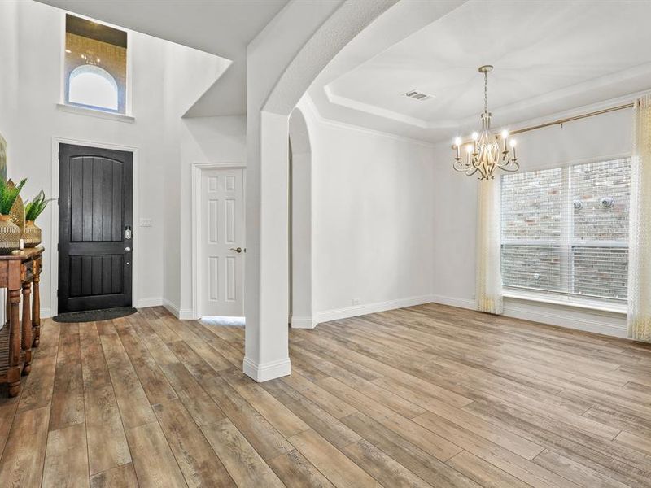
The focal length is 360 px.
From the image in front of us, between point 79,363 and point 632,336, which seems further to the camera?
point 632,336

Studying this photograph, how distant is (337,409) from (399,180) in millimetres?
4156

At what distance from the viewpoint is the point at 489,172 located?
4.00 metres

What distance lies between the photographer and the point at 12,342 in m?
2.50

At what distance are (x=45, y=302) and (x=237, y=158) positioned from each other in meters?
3.25

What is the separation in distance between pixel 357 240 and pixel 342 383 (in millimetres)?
2718

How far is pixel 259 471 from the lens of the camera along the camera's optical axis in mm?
1772

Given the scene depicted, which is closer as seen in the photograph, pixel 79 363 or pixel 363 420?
pixel 363 420

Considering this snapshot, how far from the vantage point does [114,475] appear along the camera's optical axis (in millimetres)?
1742

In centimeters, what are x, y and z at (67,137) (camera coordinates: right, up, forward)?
(-358, 149, 512)

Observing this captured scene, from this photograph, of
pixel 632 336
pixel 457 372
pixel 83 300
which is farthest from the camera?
pixel 83 300

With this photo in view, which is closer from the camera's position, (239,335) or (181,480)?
(181,480)

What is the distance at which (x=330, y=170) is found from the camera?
16.3ft

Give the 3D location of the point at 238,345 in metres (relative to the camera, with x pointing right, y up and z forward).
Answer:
(-0.90, -1.06, 3.80)

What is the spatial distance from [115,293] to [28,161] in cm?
208

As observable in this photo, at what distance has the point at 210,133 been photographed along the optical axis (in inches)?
198

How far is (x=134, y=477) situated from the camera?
1.73 metres

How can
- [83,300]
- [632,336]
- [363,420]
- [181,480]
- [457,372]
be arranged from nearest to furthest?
[181,480]
[363,420]
[457,372]
[632,336]
[83,300]

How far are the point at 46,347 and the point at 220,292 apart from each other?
1.93m

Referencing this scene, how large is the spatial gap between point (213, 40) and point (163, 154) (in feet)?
10.8

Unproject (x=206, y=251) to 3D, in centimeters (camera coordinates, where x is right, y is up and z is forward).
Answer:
(-166, -11, 509)

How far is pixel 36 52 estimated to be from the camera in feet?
16.3

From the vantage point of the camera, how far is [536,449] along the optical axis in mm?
1957
